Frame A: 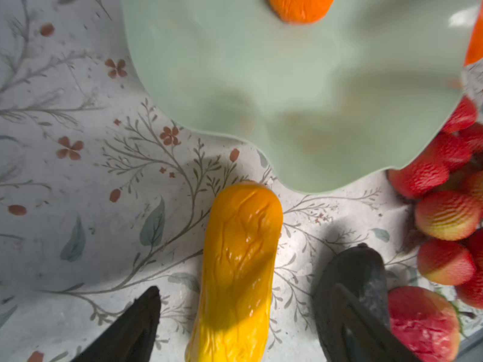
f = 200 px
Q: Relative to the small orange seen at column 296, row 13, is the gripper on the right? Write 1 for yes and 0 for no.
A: 0
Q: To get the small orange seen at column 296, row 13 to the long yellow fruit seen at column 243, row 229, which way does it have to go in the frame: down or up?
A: down
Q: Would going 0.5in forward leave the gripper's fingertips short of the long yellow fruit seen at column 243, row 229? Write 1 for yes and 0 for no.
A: 1
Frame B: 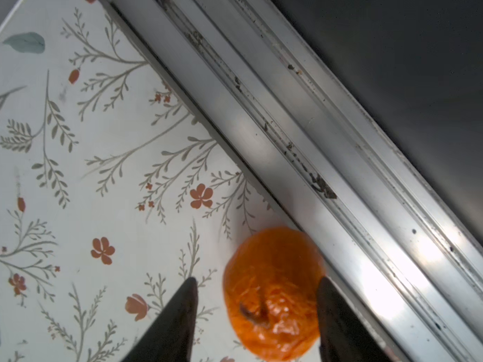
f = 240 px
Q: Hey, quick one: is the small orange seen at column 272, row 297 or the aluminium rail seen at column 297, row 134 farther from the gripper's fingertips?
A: aluminium rail
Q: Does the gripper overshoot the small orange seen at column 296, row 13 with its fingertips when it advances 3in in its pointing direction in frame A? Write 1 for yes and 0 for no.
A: 0
